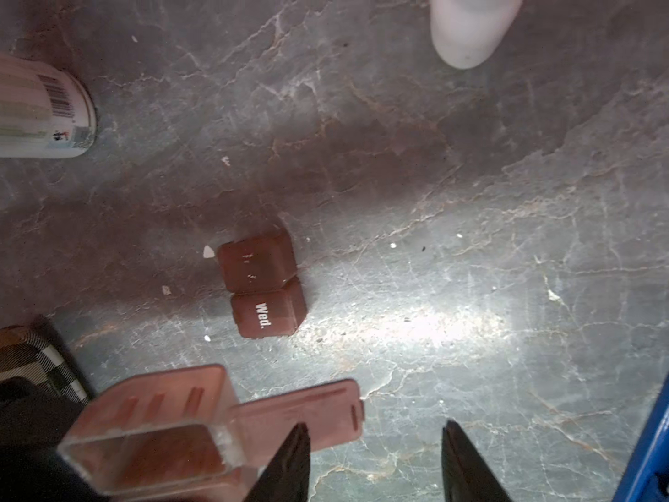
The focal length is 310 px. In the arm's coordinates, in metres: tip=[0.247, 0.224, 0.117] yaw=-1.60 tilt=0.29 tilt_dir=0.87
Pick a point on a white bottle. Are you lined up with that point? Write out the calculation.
White bottle: at (15, 107)
Where the gripper would land: (407, 302)
Error right in the picture ≈ -0.197 m
Error up in the picture ≈ 0.102 m
Picture right, in the arm's axes = (cos(yaw), sin(yaw)) = (cos(-1.60), sin(-1.60)) = (-0.029, -1.000)
Picture up, in the arm's axes = (-sin(yaw), cos(yaw)) = (1.000, -0.029)
Move = error right × picture right + error up × picture up = -0.197 × (-0.029, -1.000) + 0.102 × (1.000, -0.029) = (0.108, 0.194) m
New position = tip + move = (0.247, 0.224) + (0.108, 0.194) = (0.355, 0.418) m
Length of the move = √(0.108² + 0.194²) = 0.222 m
Lined up (within 0.02 m)? 0.222 ≥ 0.02, so no
